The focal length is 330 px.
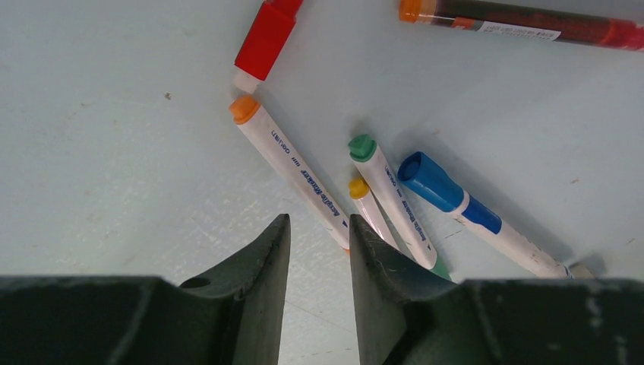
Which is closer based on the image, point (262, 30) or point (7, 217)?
point (262, 30)

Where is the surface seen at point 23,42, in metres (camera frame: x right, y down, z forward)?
(-0.109, -0.051, 0.117)

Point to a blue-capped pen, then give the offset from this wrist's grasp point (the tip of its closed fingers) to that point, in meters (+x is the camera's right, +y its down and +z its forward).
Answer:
(454, 204), offset (0.064, -0.008, 0.005)

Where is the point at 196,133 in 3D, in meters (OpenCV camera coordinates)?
(-0.056, -0.022, 0.142)

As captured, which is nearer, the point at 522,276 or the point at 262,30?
the point at 262,30

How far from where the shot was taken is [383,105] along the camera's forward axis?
0.457 feet

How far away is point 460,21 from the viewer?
113 mm

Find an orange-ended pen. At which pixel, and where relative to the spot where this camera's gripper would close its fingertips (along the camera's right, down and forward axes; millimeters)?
[292,171], offset (-12, -23, -4)

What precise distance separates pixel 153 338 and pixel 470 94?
0.467 feet

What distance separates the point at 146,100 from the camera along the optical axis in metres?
0.132

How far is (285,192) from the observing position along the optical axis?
0.163m

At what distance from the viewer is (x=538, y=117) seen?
0.147 m

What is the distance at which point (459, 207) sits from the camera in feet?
0.513

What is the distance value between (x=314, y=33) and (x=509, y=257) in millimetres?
160

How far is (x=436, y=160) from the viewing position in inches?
6.18

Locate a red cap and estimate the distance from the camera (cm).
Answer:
[264,38], 10.9 cm

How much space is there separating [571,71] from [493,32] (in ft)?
0.153

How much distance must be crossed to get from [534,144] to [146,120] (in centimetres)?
17.7

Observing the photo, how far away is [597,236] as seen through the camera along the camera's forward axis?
0.643ft

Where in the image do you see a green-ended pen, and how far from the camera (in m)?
(395, 201), 0.156 m

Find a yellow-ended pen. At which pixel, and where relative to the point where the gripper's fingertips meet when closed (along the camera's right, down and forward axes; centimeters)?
[367,204], offset (2.4, -0.7, 1.1)

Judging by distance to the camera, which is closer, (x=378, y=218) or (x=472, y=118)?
(x=472, y=118)
